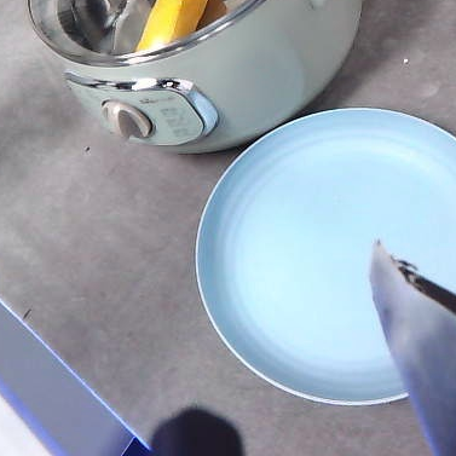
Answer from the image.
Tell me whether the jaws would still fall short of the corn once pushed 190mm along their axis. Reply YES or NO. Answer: YES
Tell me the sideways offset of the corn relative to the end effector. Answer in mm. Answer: 9mm to the left
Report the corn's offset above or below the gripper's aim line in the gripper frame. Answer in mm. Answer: 36mm up
